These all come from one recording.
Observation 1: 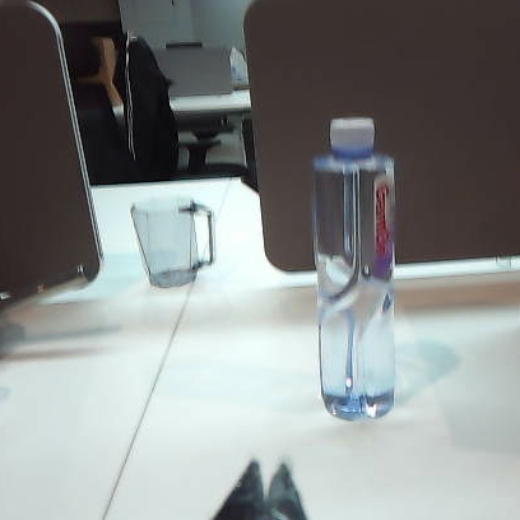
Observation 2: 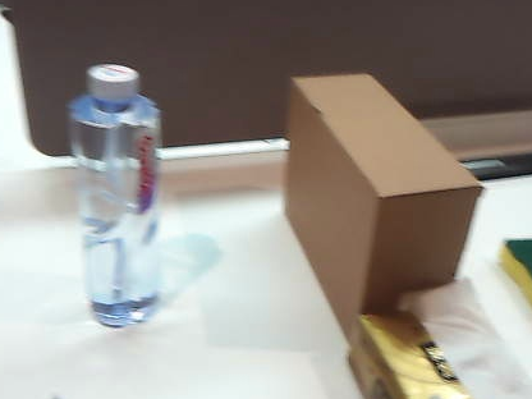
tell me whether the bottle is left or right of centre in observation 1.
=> Right
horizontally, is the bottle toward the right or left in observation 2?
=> Left
